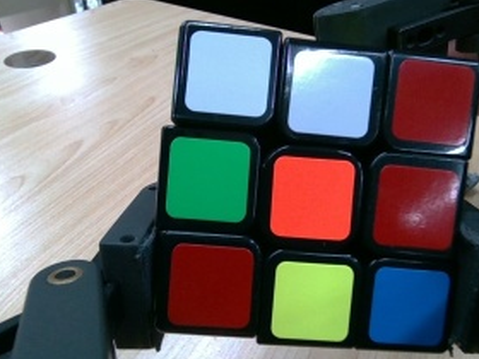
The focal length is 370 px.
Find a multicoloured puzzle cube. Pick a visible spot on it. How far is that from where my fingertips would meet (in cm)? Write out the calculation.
Where the fingertips would meet: at (288, 219), depth: about 11.2 cm
Multicoloured puzzle cube: at (317, 142), depth: about 7.6 cm
Ahead = object depth - fingertip depth = 7.6 - 11.2 = -3.6 cm
Right of the fingertips: about 0.3 cm
Down from the fingertips: about -1.8 cm
Straight-line distance = sqrt(ahead^2 + right^2 + down^2) = sqrt((-3.6)^2 + 0.3^2 + (-1.8)^2) = 4.0 cm
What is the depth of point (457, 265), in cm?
7.9
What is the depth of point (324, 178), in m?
0.076
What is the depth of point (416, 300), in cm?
7.8
